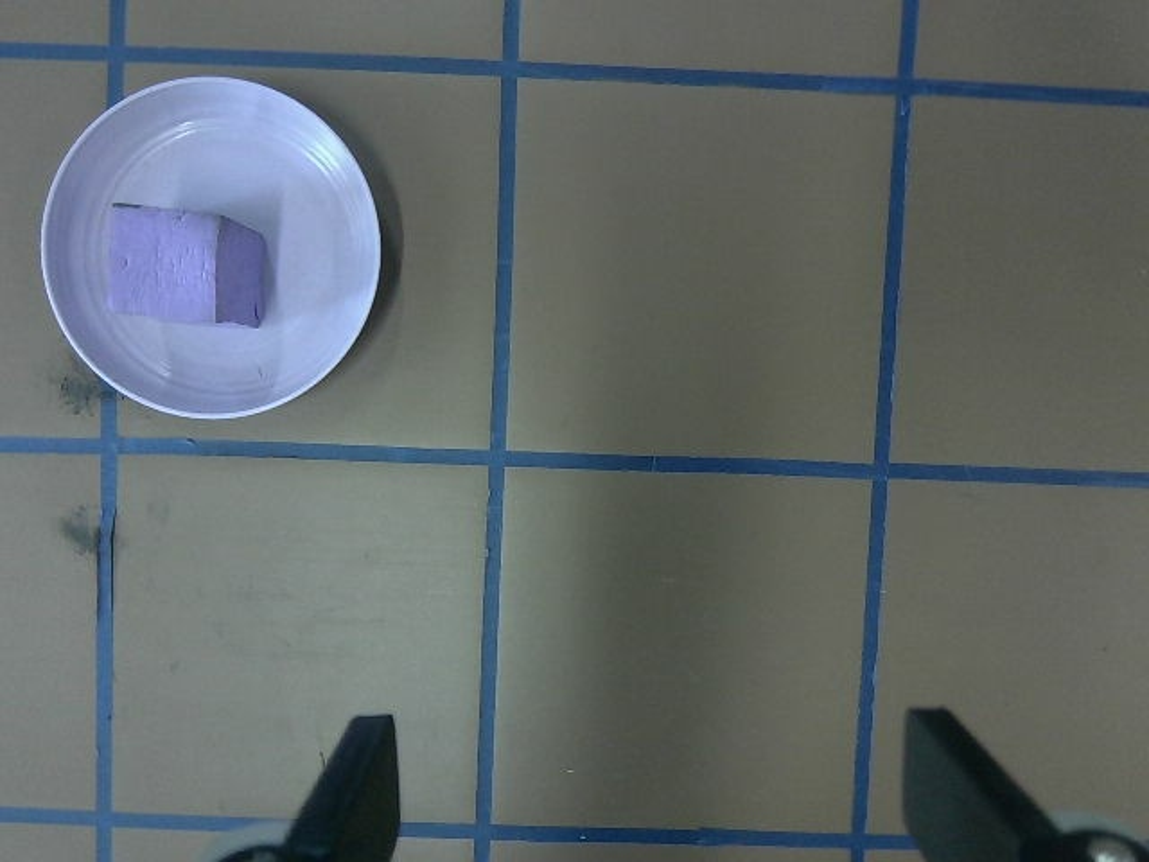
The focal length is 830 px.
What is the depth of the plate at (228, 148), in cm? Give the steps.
True size ≈ 19.8 cm
Edge pixels: (210, 78), (210, 417)
Apparent size = 417 − 78 = 339 px
Depth = focal length × true size ÷ apparent size = 830 × 19.8 ÷ 339 = 48.5 cm
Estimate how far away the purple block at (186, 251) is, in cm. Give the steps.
True size ≈ 5.9 cm
Edge pixels: (183, 322), (189, 213)
Apparent size = √((189 − 183)² + (322 − 213)²) = 109 px
Depth = focal length × true size ÷ apparent size = 830 × 5.9 ÷ 109 = 44.9 cm
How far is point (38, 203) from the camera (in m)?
0.507
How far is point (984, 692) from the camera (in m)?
0.528
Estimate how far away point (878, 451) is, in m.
0.520
